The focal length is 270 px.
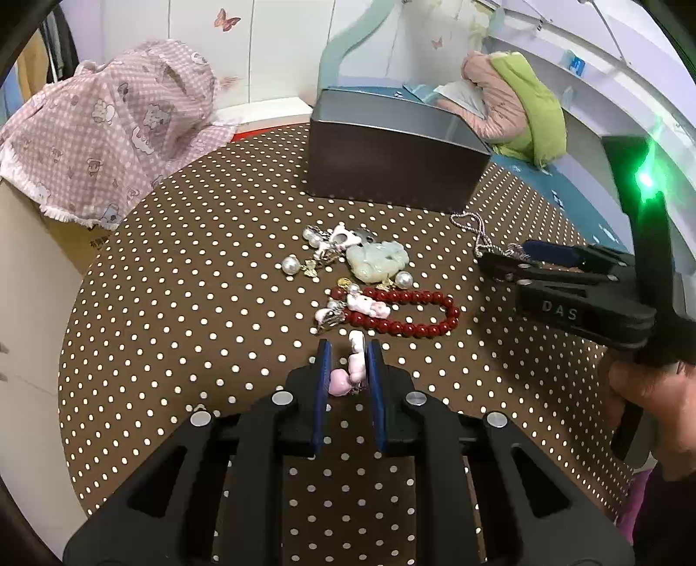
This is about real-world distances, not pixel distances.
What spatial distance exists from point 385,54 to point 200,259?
162.1 centimetres

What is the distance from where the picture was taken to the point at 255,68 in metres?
0.957

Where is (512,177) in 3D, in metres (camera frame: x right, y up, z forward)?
(0.232, 0.145, 0.305)

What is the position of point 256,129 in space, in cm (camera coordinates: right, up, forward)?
(-39.6, 65.5, 98.3)

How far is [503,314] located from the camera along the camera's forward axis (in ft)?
0.564

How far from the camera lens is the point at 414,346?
0.151 m

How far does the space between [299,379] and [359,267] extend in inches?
3.66

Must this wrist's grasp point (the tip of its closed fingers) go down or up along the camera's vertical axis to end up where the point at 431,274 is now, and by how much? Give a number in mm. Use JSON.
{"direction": "up", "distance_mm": 39}

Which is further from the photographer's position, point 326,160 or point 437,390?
point 326,160

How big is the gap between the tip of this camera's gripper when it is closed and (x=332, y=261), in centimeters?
6.8

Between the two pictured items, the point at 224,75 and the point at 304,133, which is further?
the point at 224,75

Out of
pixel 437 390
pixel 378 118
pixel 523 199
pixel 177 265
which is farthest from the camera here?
pixel 523 199

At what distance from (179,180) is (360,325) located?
0.219 m

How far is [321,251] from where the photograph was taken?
17.2 centimetres

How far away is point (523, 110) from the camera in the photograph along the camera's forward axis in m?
0.841

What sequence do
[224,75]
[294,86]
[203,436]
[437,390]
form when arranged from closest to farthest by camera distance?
[203,436] < [437,390] < [224,75] < [294,86]

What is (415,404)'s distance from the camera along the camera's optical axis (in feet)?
0.241

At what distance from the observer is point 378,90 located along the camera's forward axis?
123.8cm

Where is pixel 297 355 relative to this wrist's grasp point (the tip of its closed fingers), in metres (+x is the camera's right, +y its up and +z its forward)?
(-0.027, -0.005, 0.009)

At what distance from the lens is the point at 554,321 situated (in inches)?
3.75

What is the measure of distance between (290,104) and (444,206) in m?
1.253

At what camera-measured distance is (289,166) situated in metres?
0.237

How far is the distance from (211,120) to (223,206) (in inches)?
41.15

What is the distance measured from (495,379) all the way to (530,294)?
0.067 m

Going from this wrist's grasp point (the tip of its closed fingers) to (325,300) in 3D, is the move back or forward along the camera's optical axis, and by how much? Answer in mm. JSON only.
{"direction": "forward", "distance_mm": 30}

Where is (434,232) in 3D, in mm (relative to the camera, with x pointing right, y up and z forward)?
(71, 40, 209)

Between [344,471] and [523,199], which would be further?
[523,199]
